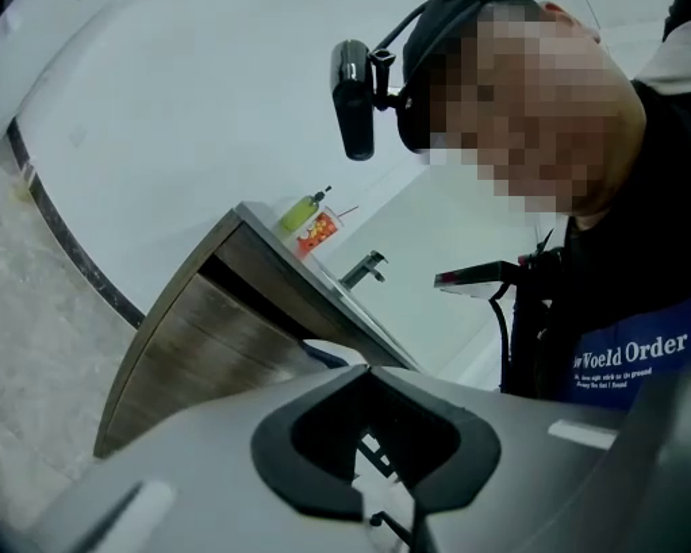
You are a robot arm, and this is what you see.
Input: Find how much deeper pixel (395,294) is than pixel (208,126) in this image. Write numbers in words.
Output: twenty-six inches
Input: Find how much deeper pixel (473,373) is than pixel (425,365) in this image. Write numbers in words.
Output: thirteen inches
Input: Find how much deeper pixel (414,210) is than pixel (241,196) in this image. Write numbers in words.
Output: sixteen inches
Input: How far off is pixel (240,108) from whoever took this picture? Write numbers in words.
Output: twenty inches
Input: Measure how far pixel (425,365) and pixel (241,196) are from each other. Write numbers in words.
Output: sixty-seven inches
